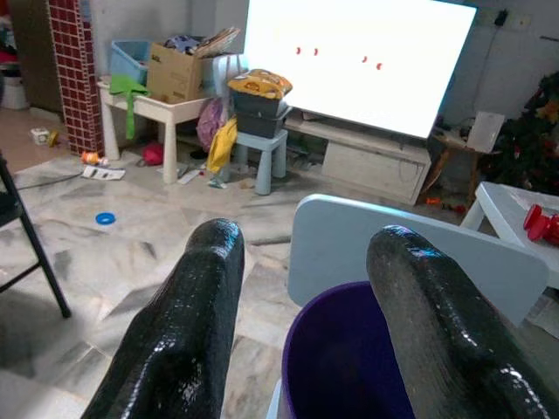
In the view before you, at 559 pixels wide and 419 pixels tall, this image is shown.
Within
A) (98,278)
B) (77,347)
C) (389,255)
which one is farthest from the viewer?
(98,278)

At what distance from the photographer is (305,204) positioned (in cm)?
49.8

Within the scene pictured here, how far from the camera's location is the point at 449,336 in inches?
2.40

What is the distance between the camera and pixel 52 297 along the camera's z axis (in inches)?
40.21

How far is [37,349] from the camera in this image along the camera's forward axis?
886 mm

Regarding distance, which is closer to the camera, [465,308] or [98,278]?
[465,308]

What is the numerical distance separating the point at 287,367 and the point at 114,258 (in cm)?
107.0

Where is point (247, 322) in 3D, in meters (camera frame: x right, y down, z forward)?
(-0.106, 0.347, 1.062)

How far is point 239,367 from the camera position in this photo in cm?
94.0

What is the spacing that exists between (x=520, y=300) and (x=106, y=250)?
1204 mm

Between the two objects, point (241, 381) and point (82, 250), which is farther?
point (82, 250)

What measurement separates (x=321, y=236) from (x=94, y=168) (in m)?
1.569

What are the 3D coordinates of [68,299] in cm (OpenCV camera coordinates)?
(-62.4, 27.0, 102.3)

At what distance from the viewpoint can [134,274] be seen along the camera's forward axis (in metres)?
1.151

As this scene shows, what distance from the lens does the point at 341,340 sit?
428 mm

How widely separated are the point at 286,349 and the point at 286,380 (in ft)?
0.094

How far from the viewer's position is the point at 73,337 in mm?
926

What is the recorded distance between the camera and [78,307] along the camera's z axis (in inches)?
39.61

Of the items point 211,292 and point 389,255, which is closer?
point 211,292

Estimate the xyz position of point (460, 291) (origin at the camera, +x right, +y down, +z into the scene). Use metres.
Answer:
(0.034, 0.016, 0.067)

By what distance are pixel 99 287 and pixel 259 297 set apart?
1.634 ft

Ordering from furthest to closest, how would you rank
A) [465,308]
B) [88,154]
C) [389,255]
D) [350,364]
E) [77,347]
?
[88,154]
[77,347]
[350,364]
[389,255]
[465,308]

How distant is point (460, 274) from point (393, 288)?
17 millimetres
